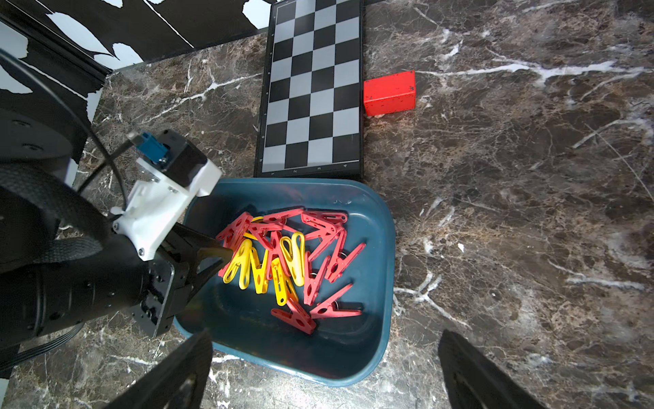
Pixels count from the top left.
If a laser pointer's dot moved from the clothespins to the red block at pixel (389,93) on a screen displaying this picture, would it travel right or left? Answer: Right
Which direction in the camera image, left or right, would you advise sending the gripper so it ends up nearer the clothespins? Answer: Left
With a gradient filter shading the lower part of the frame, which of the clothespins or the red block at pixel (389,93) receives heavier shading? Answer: The clothespins
